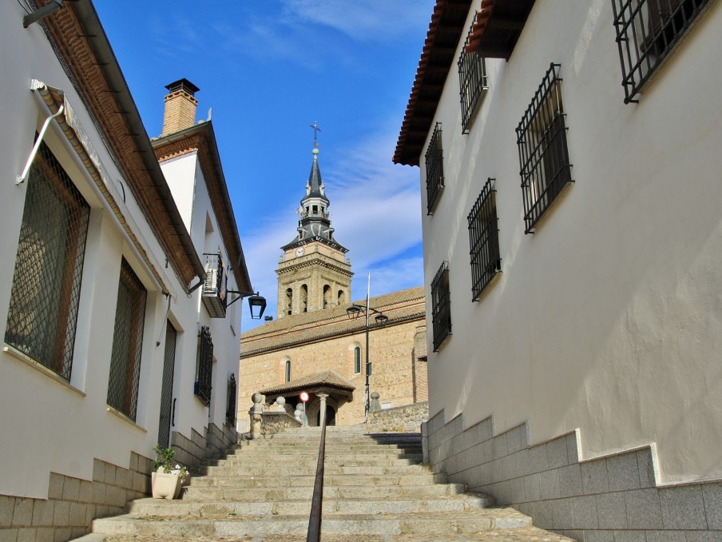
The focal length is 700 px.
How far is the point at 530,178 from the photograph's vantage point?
22.4 feet

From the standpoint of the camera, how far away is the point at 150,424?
343 inches

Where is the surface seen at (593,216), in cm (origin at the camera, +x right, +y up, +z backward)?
(177, 42, -533)

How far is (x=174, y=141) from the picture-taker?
453 inches

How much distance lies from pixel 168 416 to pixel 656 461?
295 inches

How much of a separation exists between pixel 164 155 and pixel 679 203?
9.28 meters

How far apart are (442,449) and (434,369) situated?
1560 millimetres

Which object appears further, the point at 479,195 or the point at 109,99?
the point at 479,195

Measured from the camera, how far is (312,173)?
76.3 metres

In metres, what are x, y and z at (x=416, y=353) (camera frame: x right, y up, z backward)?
(2.88, -4.29, -36.46)

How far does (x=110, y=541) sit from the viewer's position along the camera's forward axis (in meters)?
5.84

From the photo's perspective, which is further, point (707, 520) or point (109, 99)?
point (109, 99)

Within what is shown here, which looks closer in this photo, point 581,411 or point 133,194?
point 581,411

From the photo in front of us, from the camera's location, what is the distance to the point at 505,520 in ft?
20.6

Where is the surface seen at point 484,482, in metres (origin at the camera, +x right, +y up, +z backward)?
(1.38, -2.36, -7.84)

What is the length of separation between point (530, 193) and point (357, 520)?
11.4 ft

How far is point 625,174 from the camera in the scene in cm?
481

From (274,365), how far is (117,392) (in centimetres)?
3663

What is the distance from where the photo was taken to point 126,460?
25.1ft

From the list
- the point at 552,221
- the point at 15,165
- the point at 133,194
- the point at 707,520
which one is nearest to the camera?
the point at 707,520

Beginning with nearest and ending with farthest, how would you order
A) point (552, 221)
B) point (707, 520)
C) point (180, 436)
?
1. point (707, 520)
2. point (552, 221)
3. point (180, 436)

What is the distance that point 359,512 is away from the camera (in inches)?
287

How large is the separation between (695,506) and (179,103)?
11.9m
